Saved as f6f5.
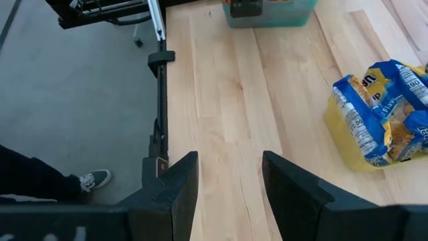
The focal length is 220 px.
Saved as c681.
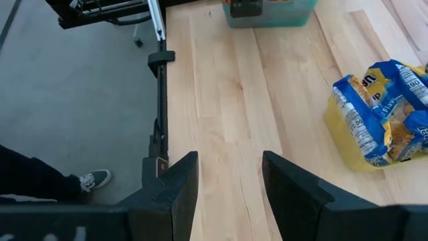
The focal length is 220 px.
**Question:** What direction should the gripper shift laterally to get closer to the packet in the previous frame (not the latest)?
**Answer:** Right

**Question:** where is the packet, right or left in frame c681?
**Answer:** Right

